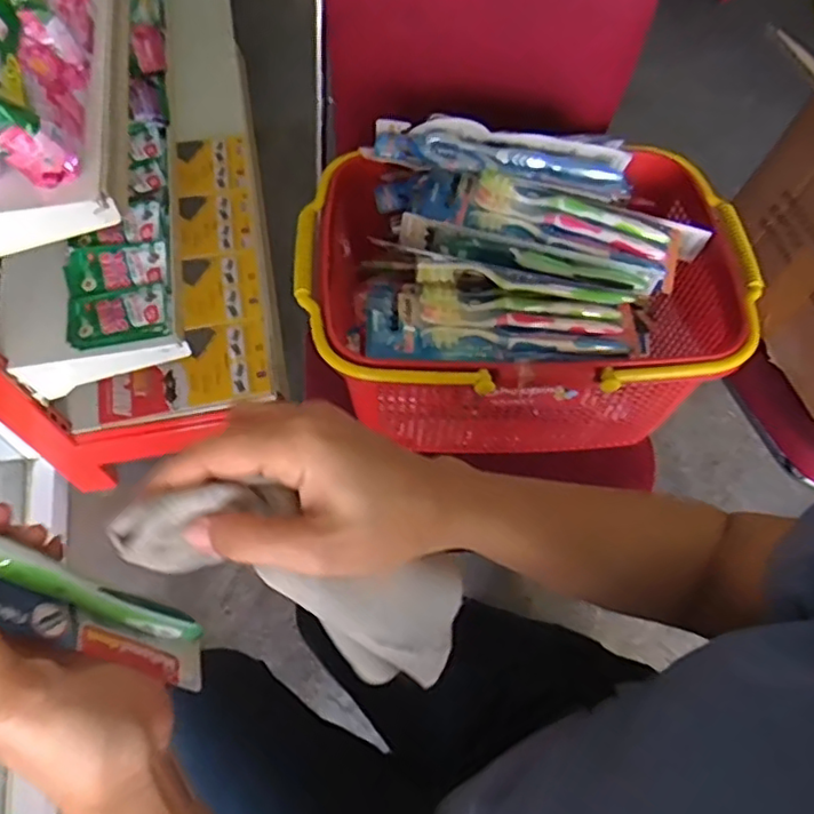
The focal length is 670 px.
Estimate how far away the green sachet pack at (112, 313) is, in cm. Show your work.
Endpoints: (66, 326), (169, 309)
Real span ~ 13.6 cm
Span in pixels = sqrt((169 - 66)**2 + (326 - 309)**2) = 104 px
Depth = focal length * real span / span in pixels = 670 * 13.6 / 104 = 87.6 cm
